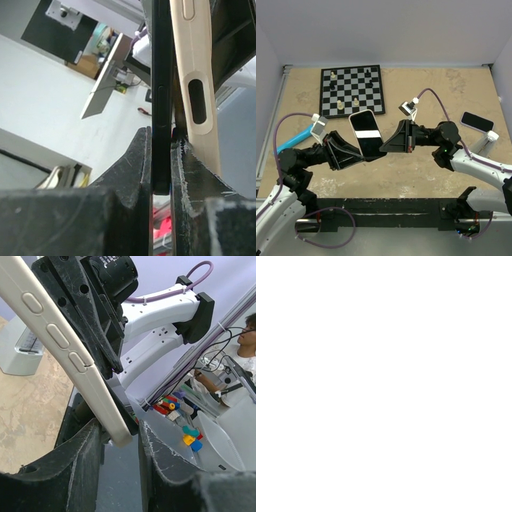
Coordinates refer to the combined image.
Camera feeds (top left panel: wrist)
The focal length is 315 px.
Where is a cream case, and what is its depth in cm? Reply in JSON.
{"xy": [189, 26], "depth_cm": 10.4}
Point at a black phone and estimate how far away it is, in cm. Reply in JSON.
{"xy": [159, 62], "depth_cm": 11.3}
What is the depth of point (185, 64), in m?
0.107
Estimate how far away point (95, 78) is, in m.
3.176
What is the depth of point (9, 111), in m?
2.622
